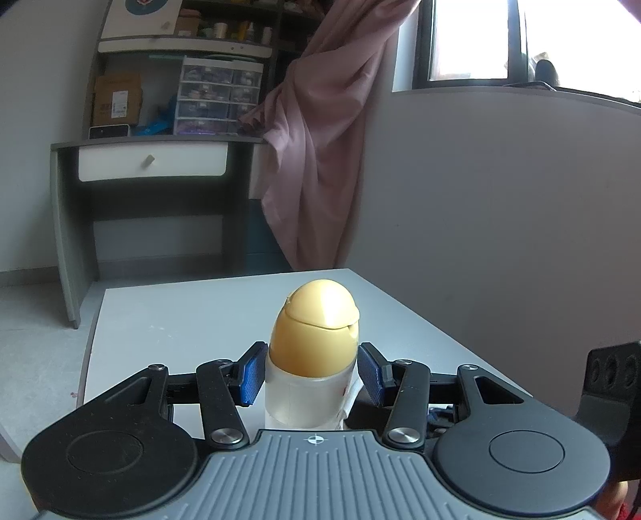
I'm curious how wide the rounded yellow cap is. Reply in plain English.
Looks like 3.4cm.

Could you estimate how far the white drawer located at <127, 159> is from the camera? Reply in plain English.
Roughly 89.0cm from the viewpoint.

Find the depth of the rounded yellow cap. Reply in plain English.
Its depth is about 11.6cm.

